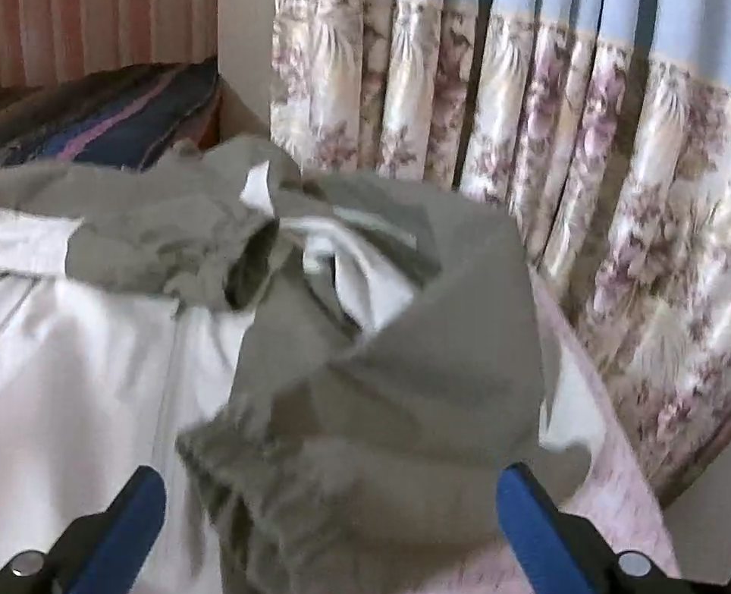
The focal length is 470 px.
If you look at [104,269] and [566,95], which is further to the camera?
[566,95]

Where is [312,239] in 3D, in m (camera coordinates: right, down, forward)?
(-0.039, -0.044, 0.349)

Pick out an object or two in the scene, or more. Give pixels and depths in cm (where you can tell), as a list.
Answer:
- elastic cuff (251, 507)
- grey sleeve (388, 401): 23.7 cm

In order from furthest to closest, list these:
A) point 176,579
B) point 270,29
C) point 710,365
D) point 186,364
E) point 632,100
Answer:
point 270,29
point 710,365
point 632,100
point 186,364
point 176,579

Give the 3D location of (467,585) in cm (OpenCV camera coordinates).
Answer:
(5.1, 13.4, 18.6)

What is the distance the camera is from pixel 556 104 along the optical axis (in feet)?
1.608

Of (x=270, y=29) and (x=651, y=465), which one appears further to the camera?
(x=270, y=29)

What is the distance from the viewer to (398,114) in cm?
50.0

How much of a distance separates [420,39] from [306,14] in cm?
13.7

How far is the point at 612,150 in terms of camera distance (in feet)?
1.670

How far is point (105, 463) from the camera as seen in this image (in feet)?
0.693

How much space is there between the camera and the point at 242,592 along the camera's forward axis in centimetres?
16.9

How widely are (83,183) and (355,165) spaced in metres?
0.307

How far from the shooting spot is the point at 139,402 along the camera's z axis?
250 mm

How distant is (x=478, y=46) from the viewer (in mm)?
487

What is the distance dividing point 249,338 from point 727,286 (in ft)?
2.039

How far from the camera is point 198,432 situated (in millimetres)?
214

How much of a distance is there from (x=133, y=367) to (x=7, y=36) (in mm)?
3759
